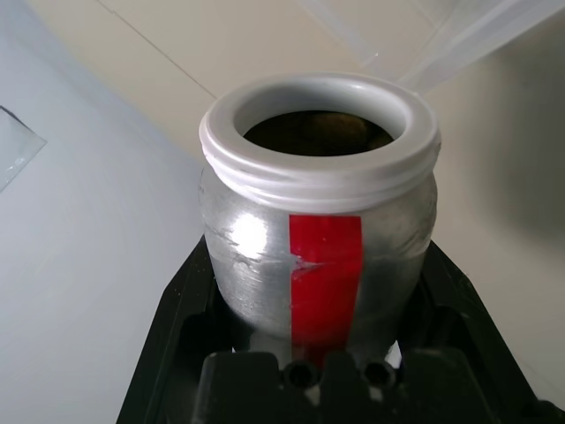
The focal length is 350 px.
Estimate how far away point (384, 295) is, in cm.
7.2
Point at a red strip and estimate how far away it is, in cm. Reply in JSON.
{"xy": [327, 243], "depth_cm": 6.2}
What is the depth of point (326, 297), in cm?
6.7
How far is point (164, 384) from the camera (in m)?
0.064
